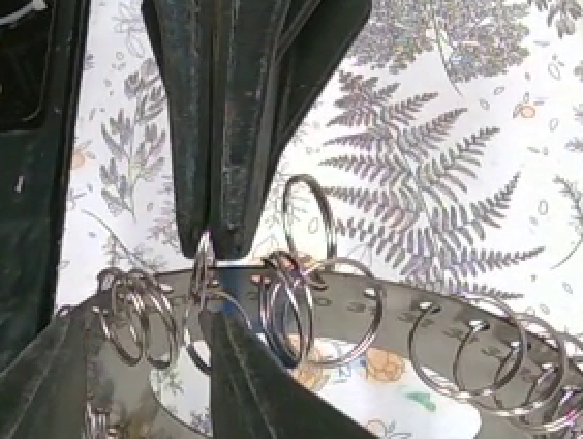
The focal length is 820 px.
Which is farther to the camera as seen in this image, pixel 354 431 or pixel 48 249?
pixel 48 249

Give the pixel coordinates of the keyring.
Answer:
(464, 350)

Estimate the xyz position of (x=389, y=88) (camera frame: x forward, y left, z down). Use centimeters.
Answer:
(45.6, -5.1, -7.1)

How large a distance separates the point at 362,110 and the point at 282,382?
0.35 meters

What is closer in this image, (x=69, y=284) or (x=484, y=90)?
(x=69, y=284)

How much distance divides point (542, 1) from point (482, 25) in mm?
38

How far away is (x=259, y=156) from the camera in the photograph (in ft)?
0.49

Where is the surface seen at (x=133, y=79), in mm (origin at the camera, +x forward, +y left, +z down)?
(465, 92, -81)

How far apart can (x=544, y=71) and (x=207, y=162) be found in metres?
0.35

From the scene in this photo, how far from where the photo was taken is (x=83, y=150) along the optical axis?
438 mm

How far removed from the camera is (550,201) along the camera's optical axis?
0.41 metres

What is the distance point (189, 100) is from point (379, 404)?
0.804 feet

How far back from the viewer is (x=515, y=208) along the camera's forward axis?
41.3cm

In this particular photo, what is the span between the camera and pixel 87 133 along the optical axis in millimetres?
444

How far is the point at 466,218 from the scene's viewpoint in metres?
0.41

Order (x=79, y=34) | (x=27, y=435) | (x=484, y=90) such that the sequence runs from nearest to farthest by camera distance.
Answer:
(x=27, y=435) → (x=484, y=90) → (x=79, y=34)

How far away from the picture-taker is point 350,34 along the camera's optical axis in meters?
0.19

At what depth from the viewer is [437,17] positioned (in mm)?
483
